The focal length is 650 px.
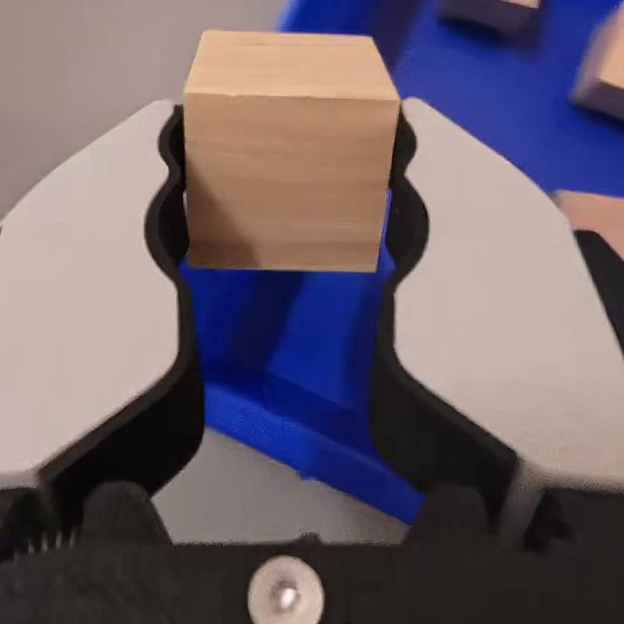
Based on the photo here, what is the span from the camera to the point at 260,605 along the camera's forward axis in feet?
0.19

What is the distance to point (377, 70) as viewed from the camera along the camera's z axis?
0.12 meters

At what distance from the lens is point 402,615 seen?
0.06 metres

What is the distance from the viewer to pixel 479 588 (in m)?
0.06

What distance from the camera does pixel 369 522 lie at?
1.049 feet

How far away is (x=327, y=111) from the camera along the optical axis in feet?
0.36

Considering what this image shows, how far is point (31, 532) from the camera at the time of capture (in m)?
0.07

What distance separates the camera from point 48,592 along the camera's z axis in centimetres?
5.7

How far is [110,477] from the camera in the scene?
2.90 inches
